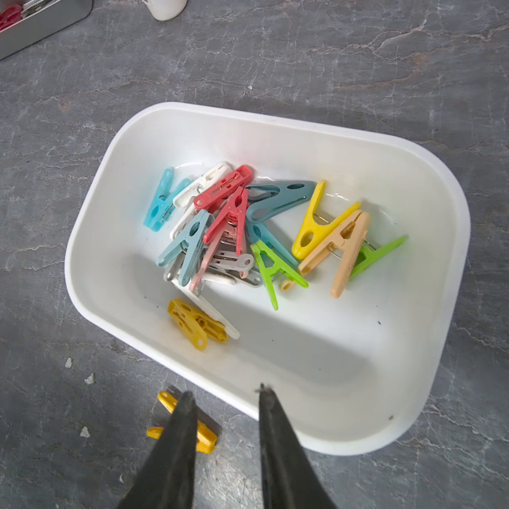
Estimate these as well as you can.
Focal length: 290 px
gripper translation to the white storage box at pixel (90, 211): Left: 104 mm / up: 10 mm / forward: 150 mm.
